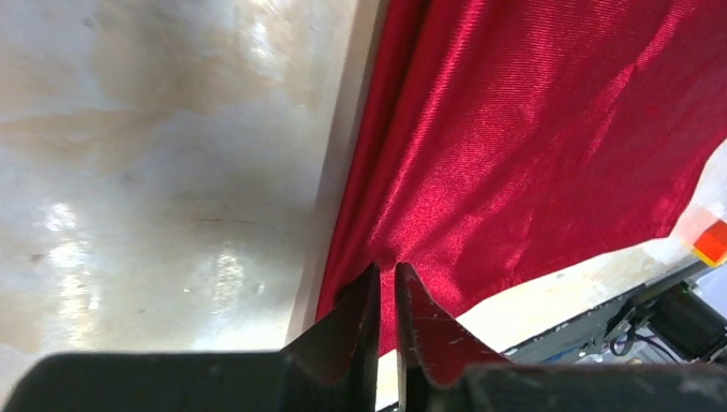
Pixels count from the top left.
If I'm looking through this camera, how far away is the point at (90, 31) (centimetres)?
6.8 centimetres or so.
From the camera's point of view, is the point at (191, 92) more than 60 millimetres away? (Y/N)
Y
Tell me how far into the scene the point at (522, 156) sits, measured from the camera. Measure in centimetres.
Looks like 15.3 centimetres.
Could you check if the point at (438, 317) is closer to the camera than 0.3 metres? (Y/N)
Y
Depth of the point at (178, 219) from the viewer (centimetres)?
Roughly 9.8 centimetres from the viewpoint.
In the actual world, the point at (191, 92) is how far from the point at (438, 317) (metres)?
About 0.066 metres apart.
